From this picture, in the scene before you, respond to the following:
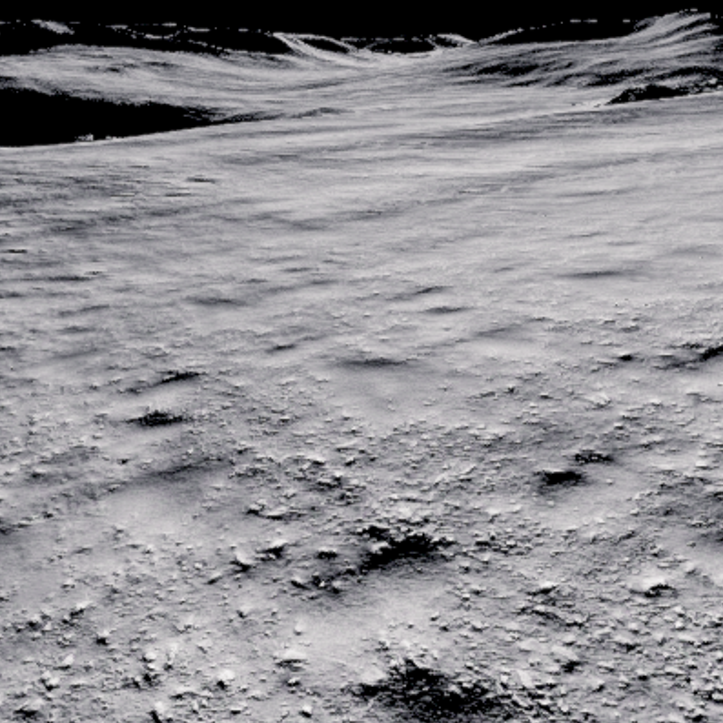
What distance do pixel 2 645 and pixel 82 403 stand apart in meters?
3.57

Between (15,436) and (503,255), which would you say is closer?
(15,436)

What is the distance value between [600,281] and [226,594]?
689cm

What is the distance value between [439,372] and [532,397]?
108cm

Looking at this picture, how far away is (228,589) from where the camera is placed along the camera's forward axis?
146 inches

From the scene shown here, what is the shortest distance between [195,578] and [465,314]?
519 centimetres

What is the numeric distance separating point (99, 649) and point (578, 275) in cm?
781

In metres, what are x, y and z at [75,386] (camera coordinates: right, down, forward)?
(-3.57, 0.32, 7.10)

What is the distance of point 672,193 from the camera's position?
46.0 feet

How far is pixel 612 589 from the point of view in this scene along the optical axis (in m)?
3.35

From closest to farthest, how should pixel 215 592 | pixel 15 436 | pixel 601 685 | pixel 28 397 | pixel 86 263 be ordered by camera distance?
pixel 601 685 → pixel 215 592 → pixel 15 436 → pixel 28 397 → pixel 86 263

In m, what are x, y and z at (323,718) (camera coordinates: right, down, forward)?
(-0.19, 1.75, 2.81)

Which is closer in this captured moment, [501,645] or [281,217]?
[501,645]

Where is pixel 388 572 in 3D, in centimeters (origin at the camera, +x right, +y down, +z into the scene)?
(17, 134, 367)

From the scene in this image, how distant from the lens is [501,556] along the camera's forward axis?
12.1 ft

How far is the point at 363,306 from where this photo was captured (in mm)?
8707

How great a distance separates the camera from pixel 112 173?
2577 centimetres

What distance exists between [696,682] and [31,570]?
13.5ft

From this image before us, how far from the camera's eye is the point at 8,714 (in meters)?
3.02

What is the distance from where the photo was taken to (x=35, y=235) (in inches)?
631

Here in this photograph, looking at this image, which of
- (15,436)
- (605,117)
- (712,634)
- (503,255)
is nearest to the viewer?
(712,634)

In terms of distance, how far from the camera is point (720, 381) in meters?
5.37

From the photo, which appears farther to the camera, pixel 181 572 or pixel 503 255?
pixel 503 255
